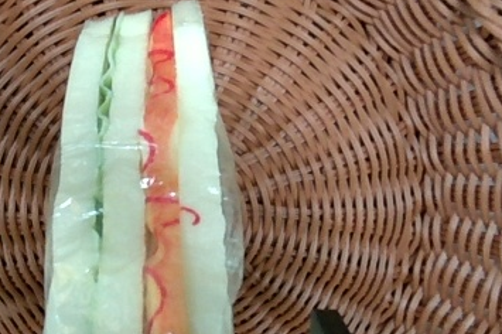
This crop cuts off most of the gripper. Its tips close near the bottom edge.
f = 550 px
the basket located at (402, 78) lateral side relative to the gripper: right
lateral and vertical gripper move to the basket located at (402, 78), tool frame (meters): right 0.099, up 0.068
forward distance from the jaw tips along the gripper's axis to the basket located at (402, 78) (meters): 0.075
